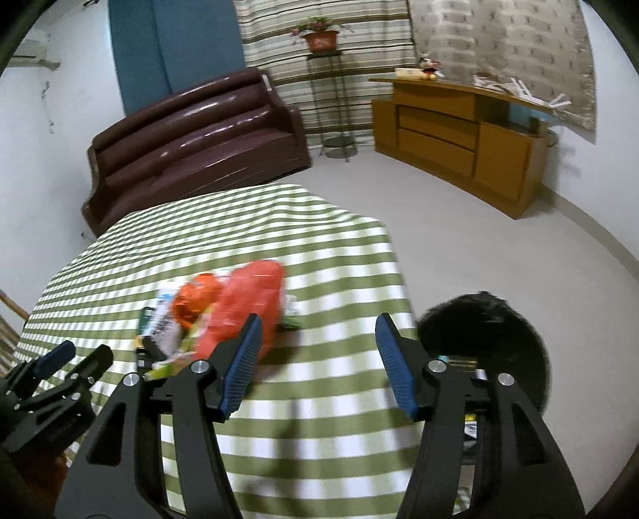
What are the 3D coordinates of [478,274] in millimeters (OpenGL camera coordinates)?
(633, -63, -846)

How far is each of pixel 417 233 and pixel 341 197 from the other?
0.53 metres

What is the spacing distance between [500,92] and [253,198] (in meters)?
1.63

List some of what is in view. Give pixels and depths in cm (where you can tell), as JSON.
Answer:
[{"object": "red bag", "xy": [244, 308]}, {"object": "black-lined bin", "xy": [491, 331], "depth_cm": 26.0}]

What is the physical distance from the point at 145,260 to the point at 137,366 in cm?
20.1

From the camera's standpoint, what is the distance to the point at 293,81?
5.743 ft

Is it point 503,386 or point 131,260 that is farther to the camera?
point 131,260

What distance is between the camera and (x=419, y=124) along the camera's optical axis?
1.31 m

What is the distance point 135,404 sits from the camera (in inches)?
1.89

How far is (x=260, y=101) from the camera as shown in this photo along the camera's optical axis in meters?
1.78

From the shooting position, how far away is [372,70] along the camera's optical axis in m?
1.57

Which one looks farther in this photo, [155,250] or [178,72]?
[178,72]

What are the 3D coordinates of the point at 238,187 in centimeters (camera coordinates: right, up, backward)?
(-58.0, 50.2, -163.5)

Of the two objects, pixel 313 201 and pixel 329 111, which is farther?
pixel 329 111

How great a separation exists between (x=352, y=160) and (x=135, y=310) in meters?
1.86

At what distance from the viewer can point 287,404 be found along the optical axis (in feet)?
0.44

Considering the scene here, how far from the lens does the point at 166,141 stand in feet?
5.20

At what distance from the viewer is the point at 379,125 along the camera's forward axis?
1.66m
